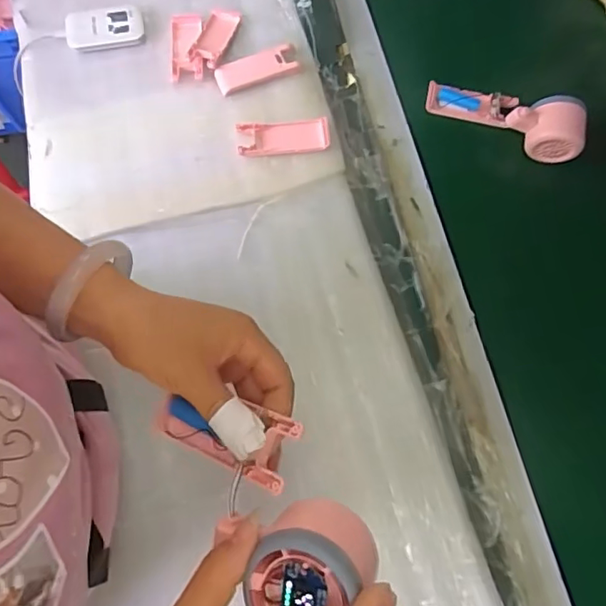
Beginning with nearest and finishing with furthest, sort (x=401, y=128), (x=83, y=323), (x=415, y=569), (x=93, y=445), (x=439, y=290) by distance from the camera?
(x=83, y=323), (x=93, y=445), (x=415, y=569), (x=439, y=290), (x=401, y=128)

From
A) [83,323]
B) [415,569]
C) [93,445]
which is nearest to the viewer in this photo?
[83,323]

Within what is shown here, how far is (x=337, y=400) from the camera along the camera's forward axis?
1.815 feet

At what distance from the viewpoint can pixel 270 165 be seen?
0.60 m

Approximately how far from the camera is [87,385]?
429 millimetres

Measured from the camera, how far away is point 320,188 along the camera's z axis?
0.60m

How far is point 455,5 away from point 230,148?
0.43 meters

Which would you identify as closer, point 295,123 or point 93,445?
point 93,445

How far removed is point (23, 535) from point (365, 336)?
375 mm

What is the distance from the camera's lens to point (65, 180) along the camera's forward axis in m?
0.57

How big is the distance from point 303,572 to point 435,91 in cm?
55.9

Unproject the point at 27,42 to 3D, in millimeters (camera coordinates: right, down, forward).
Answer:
(-350, -332, 633)

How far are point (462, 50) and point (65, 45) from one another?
0.57 metres

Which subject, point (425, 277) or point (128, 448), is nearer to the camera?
point (128, 448)

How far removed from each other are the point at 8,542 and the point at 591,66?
33.70 inches

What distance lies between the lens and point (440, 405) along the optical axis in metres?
0.55

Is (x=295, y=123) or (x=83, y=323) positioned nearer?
(x=83, y=323)

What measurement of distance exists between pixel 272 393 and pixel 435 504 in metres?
0.26

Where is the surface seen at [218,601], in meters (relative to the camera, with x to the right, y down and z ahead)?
(-0.041, 0.140, 0.266)

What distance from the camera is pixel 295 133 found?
61.2 centimetres

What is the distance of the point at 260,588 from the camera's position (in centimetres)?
27.7

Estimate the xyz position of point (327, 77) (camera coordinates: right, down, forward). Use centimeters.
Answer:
(2.9, -27.9, 65.3)

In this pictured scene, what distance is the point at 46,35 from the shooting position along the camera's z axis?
24.75 inches
